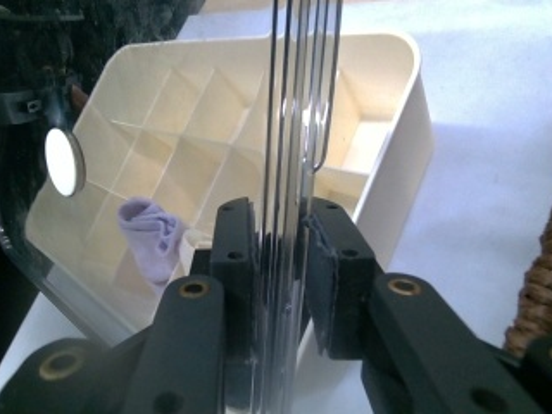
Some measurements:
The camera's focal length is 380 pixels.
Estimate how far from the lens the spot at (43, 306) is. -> 38.6 cm.
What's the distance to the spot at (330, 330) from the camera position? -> 7.6 cm.
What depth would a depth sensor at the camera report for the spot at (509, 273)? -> 19.5 cm.
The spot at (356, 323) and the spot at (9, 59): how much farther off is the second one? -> 17.5 cm.
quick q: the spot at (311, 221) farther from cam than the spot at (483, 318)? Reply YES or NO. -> NO.
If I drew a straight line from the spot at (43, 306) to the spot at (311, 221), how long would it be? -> 40.7 cm.
